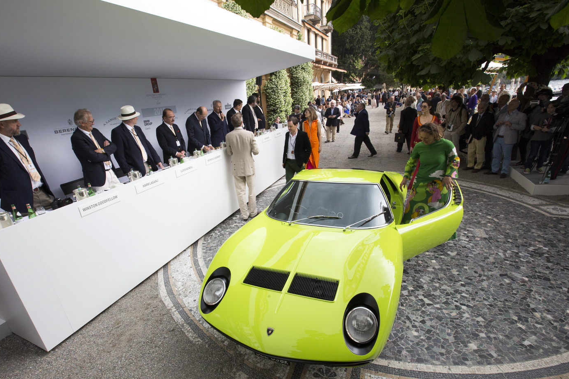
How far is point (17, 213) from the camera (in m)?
2.602
